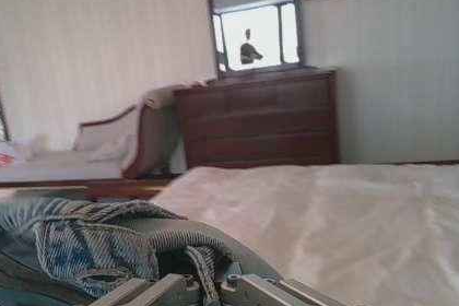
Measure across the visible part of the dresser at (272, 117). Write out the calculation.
Real span ~ 111.4 cm
Opposite edges: (181, 122), (336, 114)
Span in the image = sqrt((336 - 181)**2 + (122 - 114)**2) = 155 px
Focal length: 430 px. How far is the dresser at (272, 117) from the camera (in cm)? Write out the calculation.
Distance from the camera = focal length * real span / span in the image = 430 * 111.4 / 155 = 309.0 cm
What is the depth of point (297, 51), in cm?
327.8
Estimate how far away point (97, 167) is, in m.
3.34
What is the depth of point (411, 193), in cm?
120.9
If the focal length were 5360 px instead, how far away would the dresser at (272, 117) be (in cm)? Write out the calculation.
Distance from the camera = focal length * real span / span in the image = 5360 * 111.4 / 155 = 3852.3 cm
